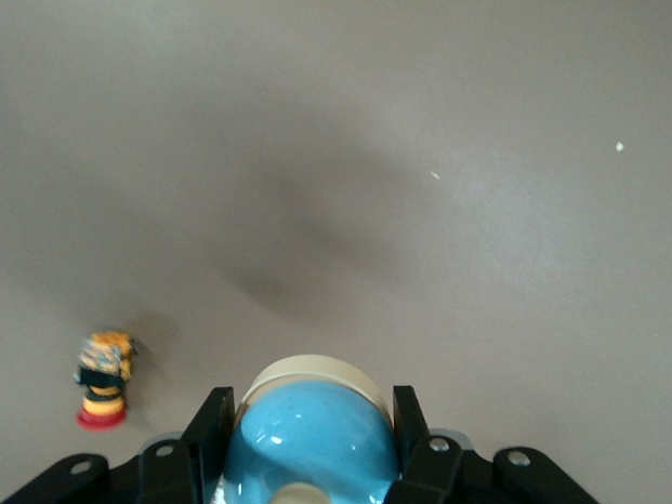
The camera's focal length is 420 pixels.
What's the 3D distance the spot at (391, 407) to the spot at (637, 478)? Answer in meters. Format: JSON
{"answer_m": 0.202}
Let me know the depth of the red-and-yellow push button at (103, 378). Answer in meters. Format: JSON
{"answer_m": 0.346}
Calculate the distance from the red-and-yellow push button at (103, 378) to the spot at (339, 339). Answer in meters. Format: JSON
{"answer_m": 0.198}
